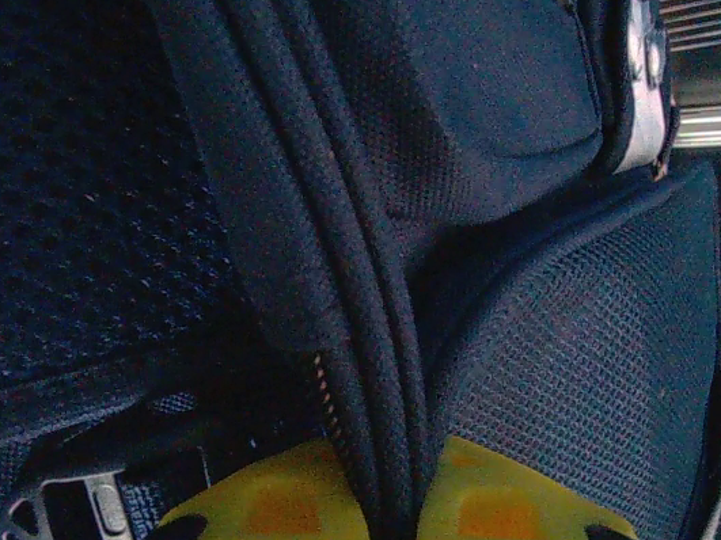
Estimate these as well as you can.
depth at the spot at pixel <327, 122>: 0.066 m
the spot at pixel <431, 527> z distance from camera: 0.061 m
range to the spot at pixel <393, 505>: 0.070 m
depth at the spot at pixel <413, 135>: 0.081 m
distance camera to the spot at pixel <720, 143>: 0.667 m
